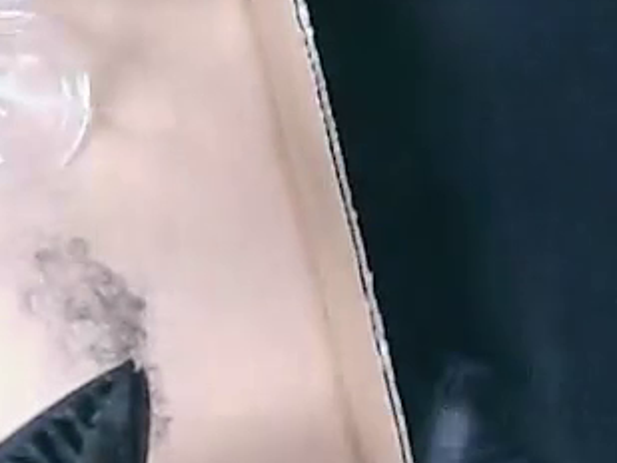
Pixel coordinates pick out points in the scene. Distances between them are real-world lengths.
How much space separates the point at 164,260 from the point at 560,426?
3.61 inches

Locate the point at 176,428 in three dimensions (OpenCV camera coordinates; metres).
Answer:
(-0.028, 0.042, 0.191)

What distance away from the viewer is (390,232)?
194 mm

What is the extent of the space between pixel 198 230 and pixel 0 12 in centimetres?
6.0

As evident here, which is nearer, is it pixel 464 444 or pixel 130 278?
pixel 464 444

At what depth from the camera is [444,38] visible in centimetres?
19.4

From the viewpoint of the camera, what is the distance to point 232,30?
188mm

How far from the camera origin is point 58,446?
0.107 m

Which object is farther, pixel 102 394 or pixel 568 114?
pixel 568 114

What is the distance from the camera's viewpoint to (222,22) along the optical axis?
0.187 meters

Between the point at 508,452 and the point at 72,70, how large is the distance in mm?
119

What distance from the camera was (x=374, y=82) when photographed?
0.193 meters

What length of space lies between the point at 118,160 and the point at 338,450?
7.7 centimetres

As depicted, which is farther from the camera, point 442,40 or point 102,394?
point 442,40

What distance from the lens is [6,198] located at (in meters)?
0.185

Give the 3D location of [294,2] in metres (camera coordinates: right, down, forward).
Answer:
(-0.002, -0.035, 0.142)

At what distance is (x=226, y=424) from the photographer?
0.628 ft

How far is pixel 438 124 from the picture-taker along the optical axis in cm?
19.4

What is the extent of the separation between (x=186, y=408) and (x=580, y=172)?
9.7 cm

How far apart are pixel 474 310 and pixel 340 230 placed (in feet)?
0.186

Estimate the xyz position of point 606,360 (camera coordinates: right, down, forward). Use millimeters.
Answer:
(63, 28, 199)
